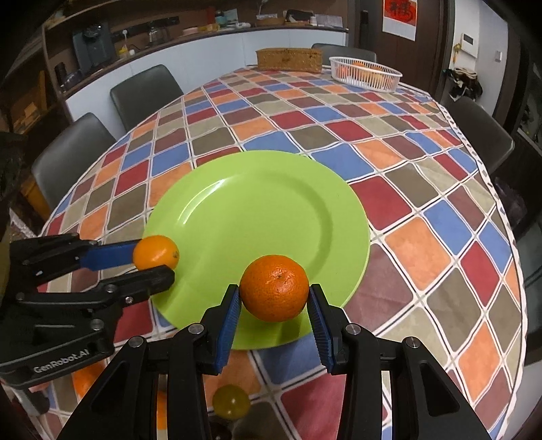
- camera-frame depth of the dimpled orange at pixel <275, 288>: 0.106 m.
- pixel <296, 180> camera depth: 0.226 m.
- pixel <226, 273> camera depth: 0.175 m.
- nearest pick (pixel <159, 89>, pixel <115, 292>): Pixel <115, 292>.
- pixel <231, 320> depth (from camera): 0.094 m.
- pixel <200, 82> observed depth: 1.087 m.
